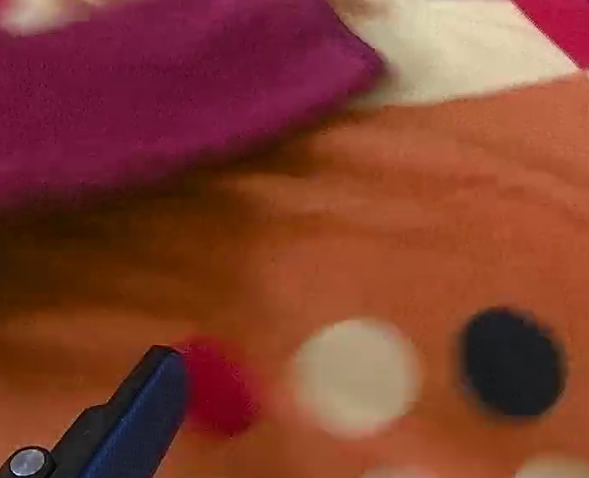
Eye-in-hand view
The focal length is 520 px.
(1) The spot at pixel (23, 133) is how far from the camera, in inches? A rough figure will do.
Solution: 6 in.
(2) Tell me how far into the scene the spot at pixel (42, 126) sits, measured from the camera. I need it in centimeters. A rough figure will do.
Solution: 16 cm.
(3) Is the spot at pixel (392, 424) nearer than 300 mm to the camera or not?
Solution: Yes.
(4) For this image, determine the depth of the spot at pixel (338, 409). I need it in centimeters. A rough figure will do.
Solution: 13 cm.
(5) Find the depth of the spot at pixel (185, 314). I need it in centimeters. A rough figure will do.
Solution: 15 cm.
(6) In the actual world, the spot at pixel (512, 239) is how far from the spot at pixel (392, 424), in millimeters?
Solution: 66 mm.
